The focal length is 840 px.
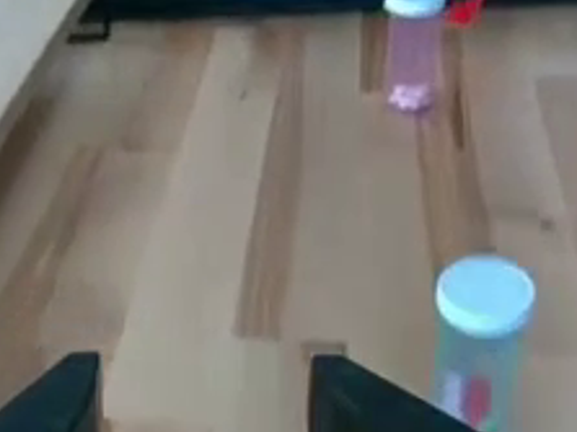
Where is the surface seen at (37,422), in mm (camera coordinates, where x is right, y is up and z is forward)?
(-25, -21, 80)

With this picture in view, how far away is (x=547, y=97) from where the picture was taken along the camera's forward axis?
0.445m

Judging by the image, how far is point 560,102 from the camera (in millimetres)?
442

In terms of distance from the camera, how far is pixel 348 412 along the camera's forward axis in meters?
0.090

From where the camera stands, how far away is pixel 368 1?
52.8 centimetres

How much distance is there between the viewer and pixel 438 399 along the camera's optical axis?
28.3cm

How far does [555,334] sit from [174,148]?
0.658 ft

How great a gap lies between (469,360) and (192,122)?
232mm

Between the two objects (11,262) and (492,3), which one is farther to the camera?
(492,3)

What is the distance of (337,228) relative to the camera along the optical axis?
0.370 meters

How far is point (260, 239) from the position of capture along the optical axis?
1.205ft

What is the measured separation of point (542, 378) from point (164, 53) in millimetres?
303

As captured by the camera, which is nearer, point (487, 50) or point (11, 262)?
point (11, 262)

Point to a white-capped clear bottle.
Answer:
(485, 340)

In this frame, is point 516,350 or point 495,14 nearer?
point 516,350

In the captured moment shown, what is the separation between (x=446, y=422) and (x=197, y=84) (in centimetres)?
40.4

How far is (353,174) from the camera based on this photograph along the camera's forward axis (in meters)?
0.401

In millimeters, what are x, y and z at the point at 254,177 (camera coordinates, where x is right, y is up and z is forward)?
(-17, 18, 403)
